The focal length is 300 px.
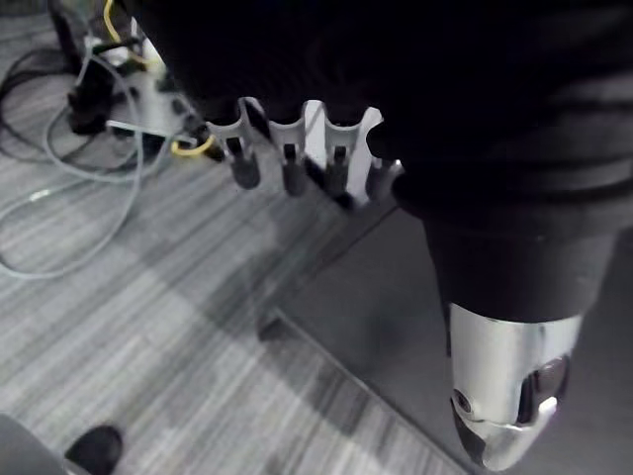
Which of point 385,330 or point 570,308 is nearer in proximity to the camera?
point 570,308

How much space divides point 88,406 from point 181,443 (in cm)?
16.2

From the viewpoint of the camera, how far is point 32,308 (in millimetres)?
500

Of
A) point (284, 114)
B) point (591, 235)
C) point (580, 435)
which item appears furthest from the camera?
point (580, 435)

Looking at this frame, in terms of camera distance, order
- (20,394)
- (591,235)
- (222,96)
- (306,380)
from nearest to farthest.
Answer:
(591,235) < (222,96) < (20,394) < (306,380)

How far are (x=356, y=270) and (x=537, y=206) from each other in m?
0.203

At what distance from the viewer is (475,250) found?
72 millimetres

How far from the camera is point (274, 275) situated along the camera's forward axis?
72.0cm

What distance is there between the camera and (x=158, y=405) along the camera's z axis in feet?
1.721

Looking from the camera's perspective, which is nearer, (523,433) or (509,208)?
(509,208)

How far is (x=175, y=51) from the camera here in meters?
0.074

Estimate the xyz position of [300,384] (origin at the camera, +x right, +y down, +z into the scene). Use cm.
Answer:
(-5.4, 29.6, 64.2)

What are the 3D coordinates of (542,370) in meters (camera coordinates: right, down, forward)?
(0.059, 0.034, 0.082)

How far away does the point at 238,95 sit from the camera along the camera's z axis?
0.085 meters

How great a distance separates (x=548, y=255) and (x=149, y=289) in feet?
2.185

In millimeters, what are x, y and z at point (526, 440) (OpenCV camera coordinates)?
(65, 63, 97)

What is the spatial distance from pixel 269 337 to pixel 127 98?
0.629 meters

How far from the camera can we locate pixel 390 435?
0.676 meters

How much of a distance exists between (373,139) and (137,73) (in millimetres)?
875

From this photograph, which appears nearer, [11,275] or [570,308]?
[570,308]

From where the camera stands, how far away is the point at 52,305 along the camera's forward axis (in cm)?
51.5

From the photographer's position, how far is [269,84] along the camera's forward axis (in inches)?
3.09

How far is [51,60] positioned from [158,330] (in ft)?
2.266
